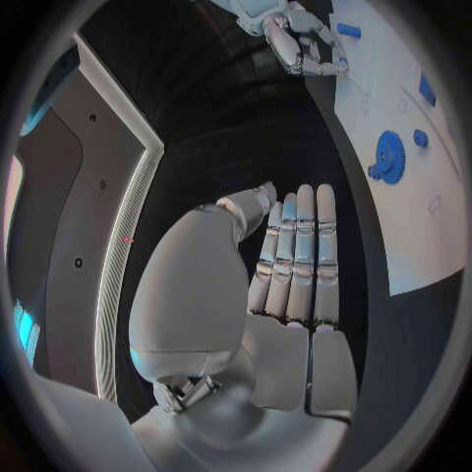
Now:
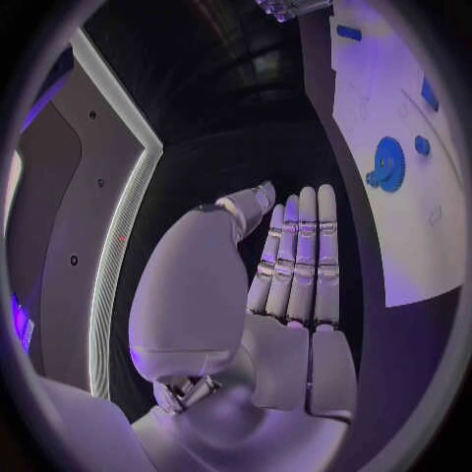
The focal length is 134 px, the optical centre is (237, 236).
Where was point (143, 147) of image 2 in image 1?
[144, 148]
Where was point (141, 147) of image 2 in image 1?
[141, 148]
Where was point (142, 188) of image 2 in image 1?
[144, 188]
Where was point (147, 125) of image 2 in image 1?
[146, 125]
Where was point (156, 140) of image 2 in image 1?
[157, 139]
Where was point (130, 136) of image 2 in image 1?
[130, 137]
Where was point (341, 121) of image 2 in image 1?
[342, 116]
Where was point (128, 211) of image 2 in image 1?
[130, 212]
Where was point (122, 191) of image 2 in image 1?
[124, 192]
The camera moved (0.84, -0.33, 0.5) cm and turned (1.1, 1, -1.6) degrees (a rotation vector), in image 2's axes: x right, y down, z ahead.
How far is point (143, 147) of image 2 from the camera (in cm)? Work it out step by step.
Same point in image 1: (144, 148)
Lens distortion: too large to triangulate
Estimated depth: about 124.5 cm
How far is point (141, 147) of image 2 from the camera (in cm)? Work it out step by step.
Same point in image 1: (141, 148)
Lens distortion: too large to triangulate
Estimated depth: about 123.0 cm
